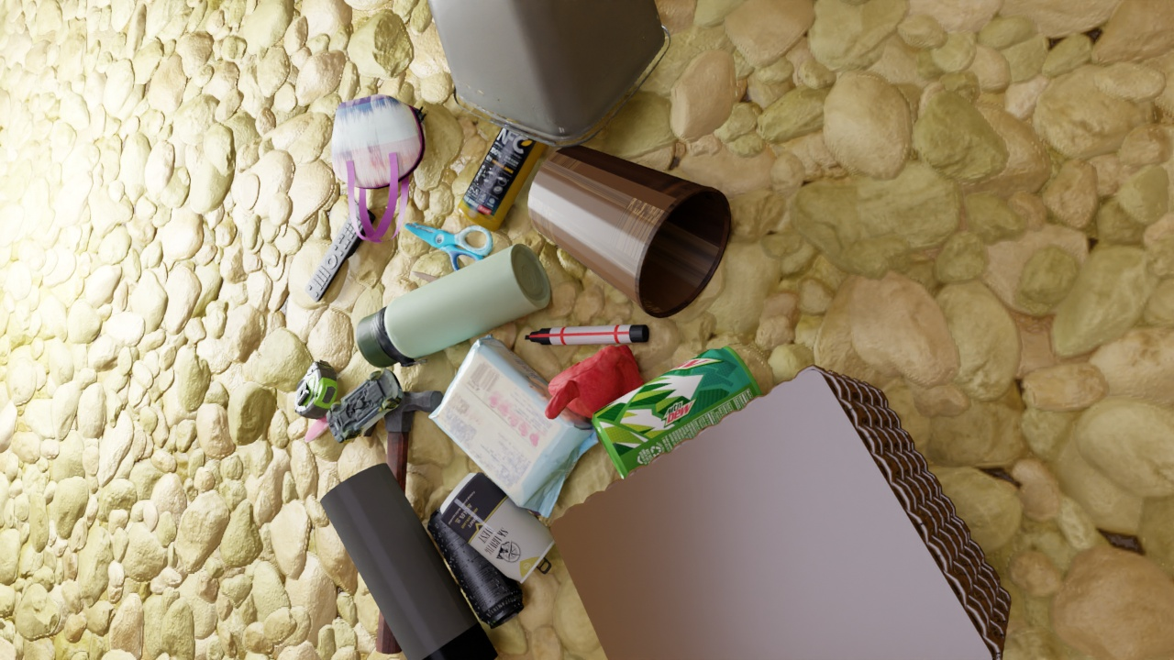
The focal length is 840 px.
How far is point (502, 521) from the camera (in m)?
0.84
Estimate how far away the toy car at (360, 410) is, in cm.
97.9
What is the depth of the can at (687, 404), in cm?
77.5
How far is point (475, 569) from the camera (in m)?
0.88
